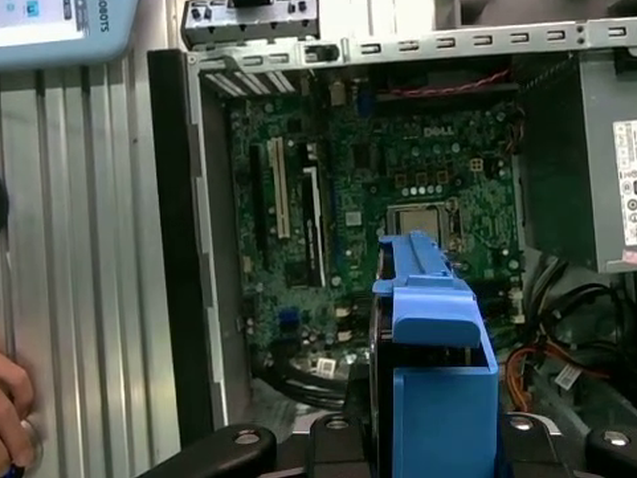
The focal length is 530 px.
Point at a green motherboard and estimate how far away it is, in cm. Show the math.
Position in the image: (337, 186)
Edge pixels: (238, 224), (516, 218)
Span in pixels = √((516 - 238)² + (224 - 218)²) = 278 px
Physical span ≈ 24.3 cm
Depth = focal length · physical span / span in pixels = 530 · 24.3 / 278 = 46.3 cm
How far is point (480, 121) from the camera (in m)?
0.462
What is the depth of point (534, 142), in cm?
42.5
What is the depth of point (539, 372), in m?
0.434
